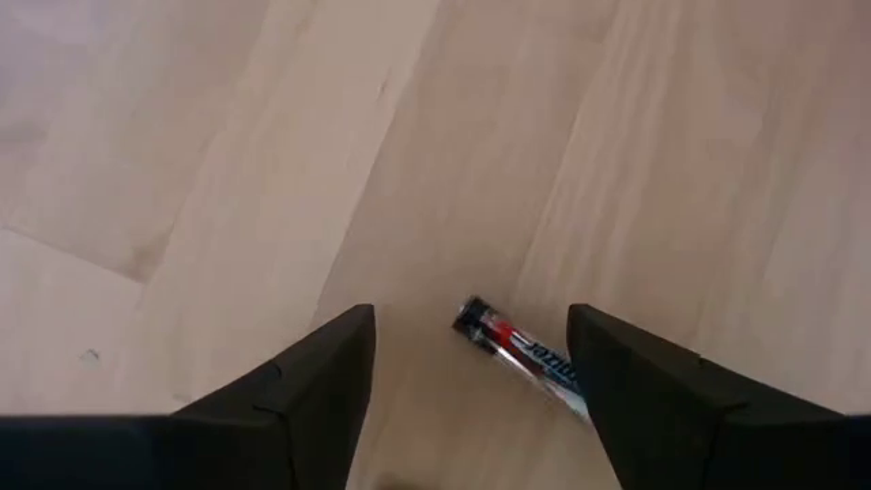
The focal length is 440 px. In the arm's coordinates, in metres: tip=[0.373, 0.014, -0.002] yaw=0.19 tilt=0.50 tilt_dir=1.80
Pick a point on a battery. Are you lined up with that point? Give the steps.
Battery: at (524, 357)
Going straight down, the gripper lands at: (478, 326)
Offset right in the picture ≈ 0.013 m
Offset up in the picture ≈ -0.009 m
Picture right, in the arm's axes = (cos(yaw), sin(yaw)) = (cos(0.19), sin(0.19)) = (0.982, 0.189)
Picture up, in the arm's axes = (-sin(yaw), cos(yaw)) = (-0.189, 0.982)
Move = offset right · picture right + offset up · picture up = 0.013 · (0.982, 0.189) + (-0.009) · (-0.189, 0.982) = (0.014, -0.006) m
Target = tip + move = (0.373, 0.014) + (0.014, -0.006) = (0.387, 0.008) m
Distance to move = √(0.014² + (-0.006)²) = 0.015 m
Lined up (within 0.02 m)? 0.015 < 0.02, so yes
